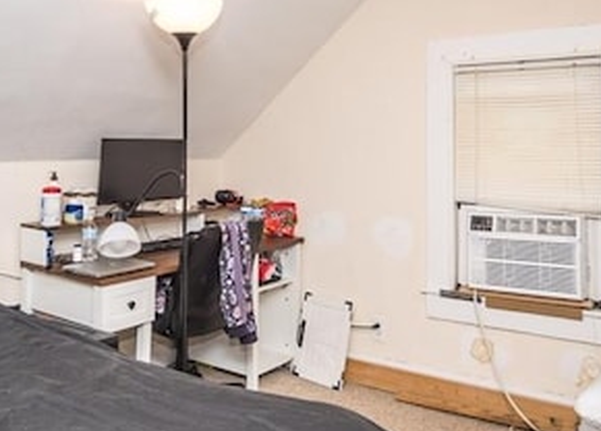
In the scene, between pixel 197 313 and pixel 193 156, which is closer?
pixel 197 313

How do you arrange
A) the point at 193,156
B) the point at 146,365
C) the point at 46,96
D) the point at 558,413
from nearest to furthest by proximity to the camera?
the point at 146,365
the point at 46,96
the point at 558,413
the point at 193,156

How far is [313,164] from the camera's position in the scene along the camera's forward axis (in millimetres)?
3927

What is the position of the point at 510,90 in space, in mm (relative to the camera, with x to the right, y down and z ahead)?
(1068, -658, 3353)

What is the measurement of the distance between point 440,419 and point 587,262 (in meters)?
1.07

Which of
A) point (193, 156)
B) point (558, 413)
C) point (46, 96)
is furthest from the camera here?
point (193, 156)

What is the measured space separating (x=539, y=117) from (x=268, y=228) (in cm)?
163

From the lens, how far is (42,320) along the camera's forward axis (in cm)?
235

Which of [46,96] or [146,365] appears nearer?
[146,365]

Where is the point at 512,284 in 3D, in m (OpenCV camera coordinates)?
(1.06, 0.33, 3.48)

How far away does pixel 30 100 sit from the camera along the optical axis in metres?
2.71

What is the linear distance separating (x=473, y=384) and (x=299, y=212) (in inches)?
52.4

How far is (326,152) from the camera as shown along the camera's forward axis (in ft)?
12.7

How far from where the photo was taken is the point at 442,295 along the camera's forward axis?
359 centimetres

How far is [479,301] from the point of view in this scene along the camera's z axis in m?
3.52

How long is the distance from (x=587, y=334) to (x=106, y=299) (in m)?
2.24

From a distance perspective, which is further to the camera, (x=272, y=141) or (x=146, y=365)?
(x=272, y=141)

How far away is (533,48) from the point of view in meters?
3.24

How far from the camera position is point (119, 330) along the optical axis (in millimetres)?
2804

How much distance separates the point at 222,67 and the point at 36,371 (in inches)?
77.3

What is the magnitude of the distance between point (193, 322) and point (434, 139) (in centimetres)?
158

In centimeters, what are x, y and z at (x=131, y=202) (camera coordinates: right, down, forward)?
(-89, -8, 332)

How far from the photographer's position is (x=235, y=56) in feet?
11.0
